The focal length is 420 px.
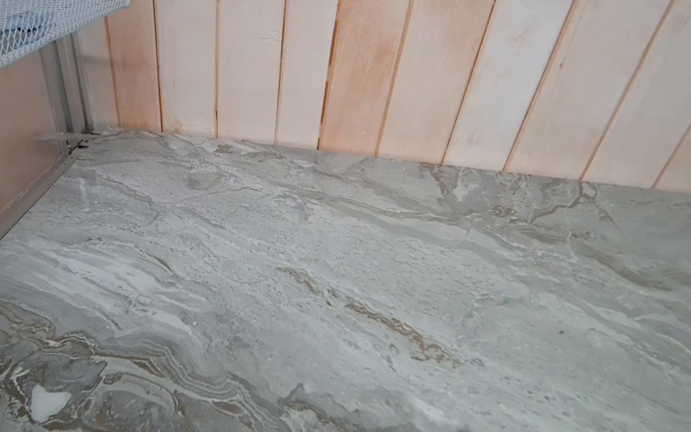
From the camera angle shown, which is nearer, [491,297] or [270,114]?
[491,297]

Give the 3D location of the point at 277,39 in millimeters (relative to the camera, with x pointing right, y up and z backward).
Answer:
(-72, 170, -432)

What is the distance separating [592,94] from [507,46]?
9.7 centimetres

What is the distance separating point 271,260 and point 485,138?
0.297m

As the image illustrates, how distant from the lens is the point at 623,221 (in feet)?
1.430

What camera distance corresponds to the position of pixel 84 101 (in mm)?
431

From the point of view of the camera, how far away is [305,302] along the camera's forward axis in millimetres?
281

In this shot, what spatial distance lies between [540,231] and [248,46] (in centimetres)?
31.3

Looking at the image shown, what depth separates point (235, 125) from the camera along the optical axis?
0.472m

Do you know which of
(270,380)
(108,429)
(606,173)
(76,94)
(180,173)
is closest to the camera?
(108,429)

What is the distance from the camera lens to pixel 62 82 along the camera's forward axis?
0.403 metres

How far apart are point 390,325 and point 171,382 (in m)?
0.139

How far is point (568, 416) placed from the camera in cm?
26.1

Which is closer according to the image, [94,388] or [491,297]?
[94,388]

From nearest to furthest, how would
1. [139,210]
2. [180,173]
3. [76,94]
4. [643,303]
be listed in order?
[139,210] → [643,303] → [180,173] → [76,94]

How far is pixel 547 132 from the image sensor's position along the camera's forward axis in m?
0.502

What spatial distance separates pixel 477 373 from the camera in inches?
10.57

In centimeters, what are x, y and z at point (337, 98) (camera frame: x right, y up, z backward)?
(-1.3, 11.8, -46.7)

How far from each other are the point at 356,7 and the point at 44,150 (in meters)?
0.356

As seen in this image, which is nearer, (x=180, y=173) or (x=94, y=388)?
(x=94, y=388)

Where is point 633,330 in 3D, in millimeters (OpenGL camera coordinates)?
(177, -69, -326)

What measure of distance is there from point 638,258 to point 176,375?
0.360m

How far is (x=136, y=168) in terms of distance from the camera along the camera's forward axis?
0.367 m
